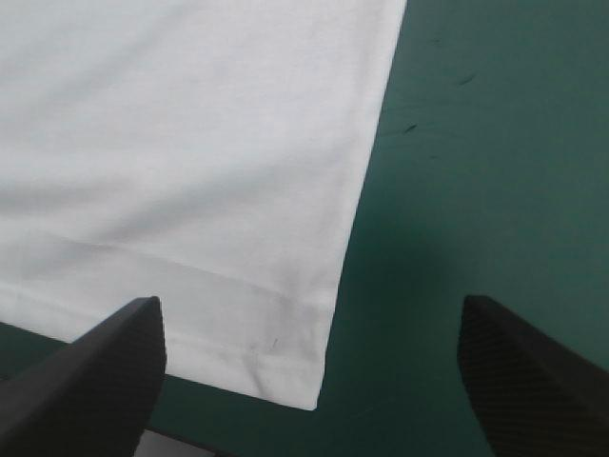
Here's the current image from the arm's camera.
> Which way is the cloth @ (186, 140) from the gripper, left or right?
left
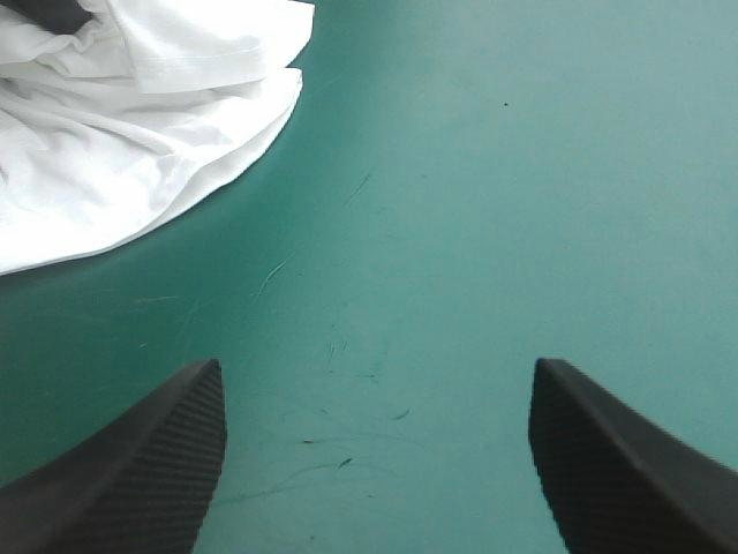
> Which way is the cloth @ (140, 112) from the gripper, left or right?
left
